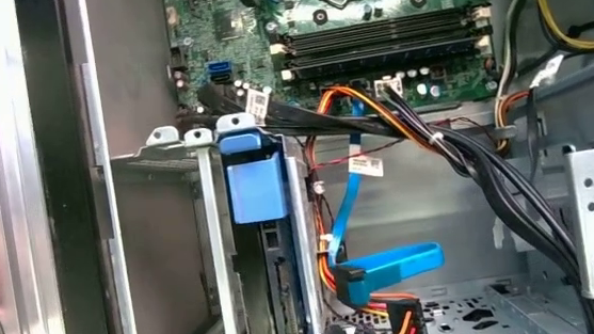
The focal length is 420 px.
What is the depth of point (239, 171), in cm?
18.6
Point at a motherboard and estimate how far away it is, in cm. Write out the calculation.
Location: (285, 12)
Endpoints: (166, 18), (490, 18)
Apparent size = 490 − 166 = 324 px
Real size ≈ 24.2 cm
Distance from the camera = focal length × real size ÷ apparent size = 420 × 24.2 ÷ 324 = 31.4 cm
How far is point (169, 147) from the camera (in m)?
0.201
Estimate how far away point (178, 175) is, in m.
0.318
